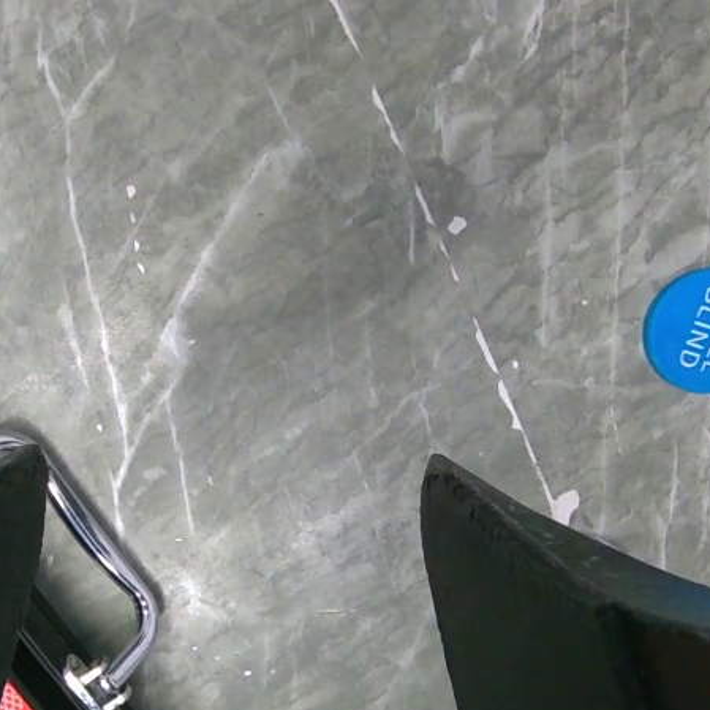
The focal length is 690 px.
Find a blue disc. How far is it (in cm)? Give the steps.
Pixel: (709, 332)
Endpoints: (709, 268), (709, 392)
Size in pixels = 392 - 268 = 124 px
True size: about 5.0 cm
Depth = focal length * true size / size in pixels = 690 * 5.0 / 124 = 27.8 cm
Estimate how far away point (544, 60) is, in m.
0.26
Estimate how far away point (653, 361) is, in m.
0.27
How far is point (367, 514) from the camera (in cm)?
28.7
